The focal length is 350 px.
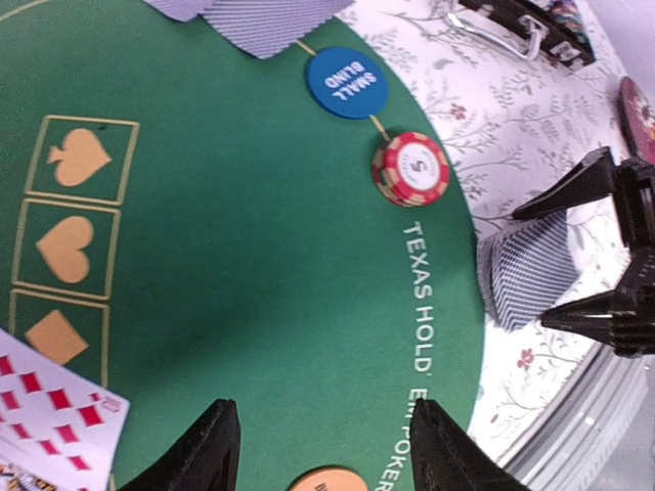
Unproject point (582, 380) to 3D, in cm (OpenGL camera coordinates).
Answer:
(23.6, -12.7, -24.1)

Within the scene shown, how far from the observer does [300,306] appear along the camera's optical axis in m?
0.168

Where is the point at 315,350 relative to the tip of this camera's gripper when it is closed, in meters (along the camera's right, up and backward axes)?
(-0.005, -0.003, -0.074)

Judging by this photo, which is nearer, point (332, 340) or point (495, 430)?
point (332, 340)

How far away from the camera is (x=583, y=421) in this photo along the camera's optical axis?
0.240m

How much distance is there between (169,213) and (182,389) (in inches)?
3.29

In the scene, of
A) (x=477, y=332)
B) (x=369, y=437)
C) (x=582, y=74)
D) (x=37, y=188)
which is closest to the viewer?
(x=37, y=188)

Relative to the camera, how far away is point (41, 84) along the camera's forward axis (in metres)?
0.134

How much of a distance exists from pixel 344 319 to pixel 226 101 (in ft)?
0.419

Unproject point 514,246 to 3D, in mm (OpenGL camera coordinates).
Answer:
(115, -3, -190)

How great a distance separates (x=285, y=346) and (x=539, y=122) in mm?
268

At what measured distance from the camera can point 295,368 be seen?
0.164 m

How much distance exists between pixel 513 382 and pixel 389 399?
10.6 cm

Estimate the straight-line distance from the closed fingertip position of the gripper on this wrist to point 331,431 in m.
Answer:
0.087

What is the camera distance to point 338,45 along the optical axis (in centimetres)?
19.0

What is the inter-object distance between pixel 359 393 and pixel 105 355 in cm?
13.0

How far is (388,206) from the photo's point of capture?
188 mm

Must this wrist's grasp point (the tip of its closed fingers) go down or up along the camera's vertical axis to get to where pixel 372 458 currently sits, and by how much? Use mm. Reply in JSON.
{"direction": "down", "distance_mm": 72}

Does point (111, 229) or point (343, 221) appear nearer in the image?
point (111, 229)

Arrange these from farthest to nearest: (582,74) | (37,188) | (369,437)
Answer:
(582,74)
(369,437)
(37,188)

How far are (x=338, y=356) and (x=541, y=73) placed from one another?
0.310m

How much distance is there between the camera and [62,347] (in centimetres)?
12.9

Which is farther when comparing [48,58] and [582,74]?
[582,74]

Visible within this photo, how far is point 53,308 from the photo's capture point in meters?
0.130

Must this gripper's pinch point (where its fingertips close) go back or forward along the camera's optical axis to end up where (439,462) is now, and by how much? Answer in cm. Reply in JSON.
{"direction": "back", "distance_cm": 2.5}

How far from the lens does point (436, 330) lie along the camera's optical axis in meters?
0.191

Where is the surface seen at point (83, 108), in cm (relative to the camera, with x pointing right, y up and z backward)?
(-12.4, 6.8, -14.2)
